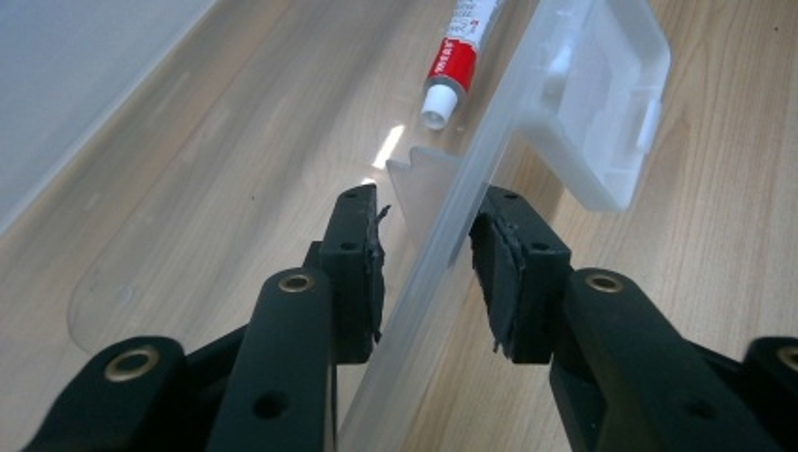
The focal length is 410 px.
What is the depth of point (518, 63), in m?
0.094
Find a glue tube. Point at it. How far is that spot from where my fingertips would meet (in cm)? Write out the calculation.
Where the fingertips would meet: at (417, 208), depth ~ 10.8 cm
Glue tube: at (446, 85), depth ~ 19.2 cm
Forward = object depth - fingertip depth = 19.2 - 10.8 = 8.4 cm
Right of the fingertips ~ 1.8 cm
Down from the fingertips ~ -6.2 cm
Straight-line distance = sqrt(forward**2 + right**2 + down**2) = sqrt(8.4**2 + 1.8**2 + (-6.2)**2) = 10.6 cm
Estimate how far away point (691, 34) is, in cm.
20.9
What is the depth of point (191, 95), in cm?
24.5
